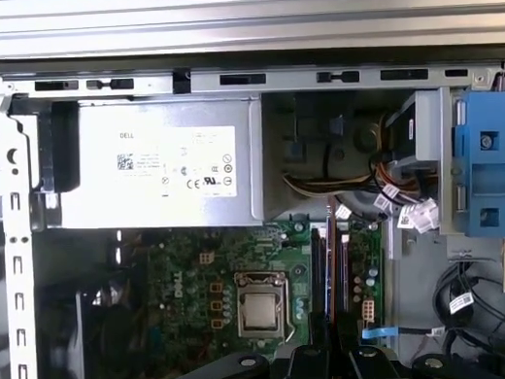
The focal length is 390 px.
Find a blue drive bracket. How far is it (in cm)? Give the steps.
Location: (494, 176)
Edges: (495, 92), (495, 236)
Size in pixels = 236 - 92 = 144 px
Real size ≈ 8.0 cm
Depth = focal length * real size / size in pixels = 390 * 8.0 / 144 = 21.7 cm
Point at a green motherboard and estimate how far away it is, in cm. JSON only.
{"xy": [184, 282], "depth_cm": 38.7}
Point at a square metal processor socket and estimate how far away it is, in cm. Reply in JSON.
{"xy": [259, 311], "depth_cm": 37.9}
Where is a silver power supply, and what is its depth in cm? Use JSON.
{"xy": [154, 176], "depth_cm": 23.7}
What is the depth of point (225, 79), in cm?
22.2
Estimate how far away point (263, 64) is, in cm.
21.7
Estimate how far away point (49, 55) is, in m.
0.222
